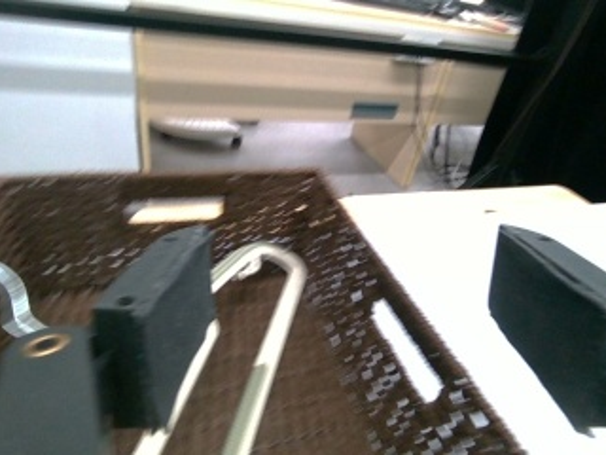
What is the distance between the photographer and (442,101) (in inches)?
68.01

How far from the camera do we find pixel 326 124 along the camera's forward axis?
242.5cm

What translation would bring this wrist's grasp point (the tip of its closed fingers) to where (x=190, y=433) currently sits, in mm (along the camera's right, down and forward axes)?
(-90, 136, 174)

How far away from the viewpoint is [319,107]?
1.57m

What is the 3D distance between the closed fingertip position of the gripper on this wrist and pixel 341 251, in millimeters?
231

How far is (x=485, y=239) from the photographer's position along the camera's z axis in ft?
1.83

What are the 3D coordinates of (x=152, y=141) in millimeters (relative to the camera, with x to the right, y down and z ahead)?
(-700, -401, 1919)

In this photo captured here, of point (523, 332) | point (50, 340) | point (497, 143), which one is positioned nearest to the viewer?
point (50, 340)

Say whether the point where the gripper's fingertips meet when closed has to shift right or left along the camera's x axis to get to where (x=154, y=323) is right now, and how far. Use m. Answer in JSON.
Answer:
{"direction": "left", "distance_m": 0.036}

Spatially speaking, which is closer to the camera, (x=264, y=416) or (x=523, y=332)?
(x=523, y=332)

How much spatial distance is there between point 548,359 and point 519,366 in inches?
14.20

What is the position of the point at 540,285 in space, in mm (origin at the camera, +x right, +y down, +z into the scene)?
(47, 12, 81)

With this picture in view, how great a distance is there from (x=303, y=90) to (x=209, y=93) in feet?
1.13

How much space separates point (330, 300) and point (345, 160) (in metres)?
1.76

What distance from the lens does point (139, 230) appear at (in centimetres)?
36.0

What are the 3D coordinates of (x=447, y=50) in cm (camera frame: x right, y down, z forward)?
(44.2, -54.0, 124.1)

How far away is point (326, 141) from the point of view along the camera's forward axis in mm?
2221

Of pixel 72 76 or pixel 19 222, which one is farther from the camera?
pixel 72 76

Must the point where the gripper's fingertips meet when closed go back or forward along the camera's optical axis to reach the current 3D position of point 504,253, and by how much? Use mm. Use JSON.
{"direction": "back", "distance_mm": 20}

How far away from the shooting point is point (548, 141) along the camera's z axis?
4.873ft

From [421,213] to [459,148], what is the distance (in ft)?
5.23

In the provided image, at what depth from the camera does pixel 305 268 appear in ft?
1.36

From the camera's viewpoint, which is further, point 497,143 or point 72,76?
point 497,143

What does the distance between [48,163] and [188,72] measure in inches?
20.89

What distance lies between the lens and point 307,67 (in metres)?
1.47

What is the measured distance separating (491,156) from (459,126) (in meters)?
0.44

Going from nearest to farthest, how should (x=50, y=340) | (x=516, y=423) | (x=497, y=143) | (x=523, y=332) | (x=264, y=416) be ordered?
(x=50, y=340), (x=523, y=332), (x=264, y=416), (x=516, y=423), (x=497, y=143)
